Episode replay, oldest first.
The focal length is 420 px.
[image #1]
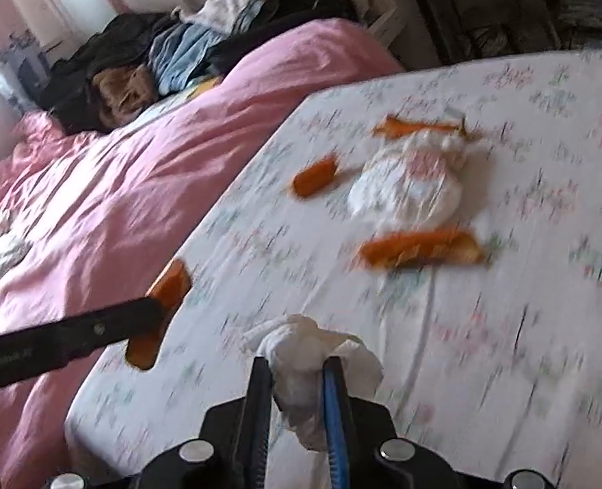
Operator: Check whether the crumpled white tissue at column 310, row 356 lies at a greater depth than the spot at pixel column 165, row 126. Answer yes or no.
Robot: no
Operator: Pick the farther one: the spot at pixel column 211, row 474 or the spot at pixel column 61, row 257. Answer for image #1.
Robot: the spot at pixel column 61, row 257
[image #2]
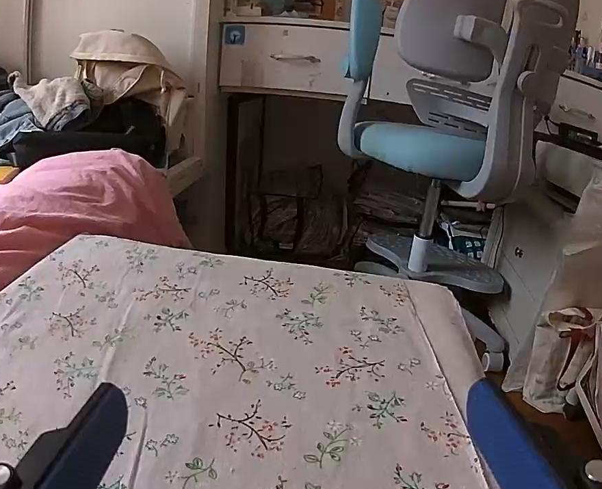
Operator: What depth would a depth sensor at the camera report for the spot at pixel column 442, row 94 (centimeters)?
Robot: 74.4 cm
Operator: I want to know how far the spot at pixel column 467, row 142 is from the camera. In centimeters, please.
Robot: 73.4 cm
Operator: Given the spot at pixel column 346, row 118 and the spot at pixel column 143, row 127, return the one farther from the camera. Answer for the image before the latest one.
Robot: the spot at pixel column 143, row 127
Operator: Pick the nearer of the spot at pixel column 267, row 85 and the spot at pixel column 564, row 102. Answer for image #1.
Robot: the spot at pixel column 564, row 102
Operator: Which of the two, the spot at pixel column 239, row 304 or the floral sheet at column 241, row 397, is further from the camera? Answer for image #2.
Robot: the spot at pixel column 239, row 304
